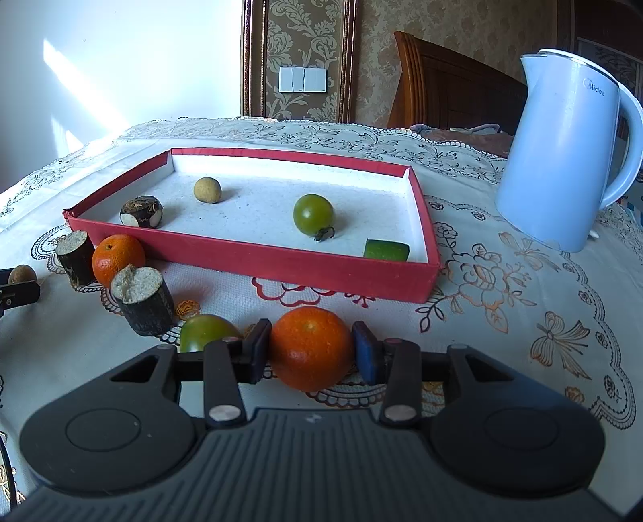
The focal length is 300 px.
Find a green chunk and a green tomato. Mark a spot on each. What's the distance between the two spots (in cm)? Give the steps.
Green chunk: pixel (387, 251), depth ≈ 18.8 cm
Green tomato: pixel (201, 329), depth ≈ 13.5 cm
Offset in the image plane ≈ 10.8 cm
Depth offset = 18.8 − 13.5 = 5.3 cm
Distance = √(offset in the image plane² + depth offset²) = √(10.8² + 5.3²) = 12.0 cm
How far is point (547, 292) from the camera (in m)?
0.20
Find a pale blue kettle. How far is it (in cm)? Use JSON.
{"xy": [552, 191], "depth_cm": 25.2}
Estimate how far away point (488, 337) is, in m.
0.17
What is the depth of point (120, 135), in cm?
61.9
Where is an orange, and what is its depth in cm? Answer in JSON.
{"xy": [311, 343], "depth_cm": 11.7}
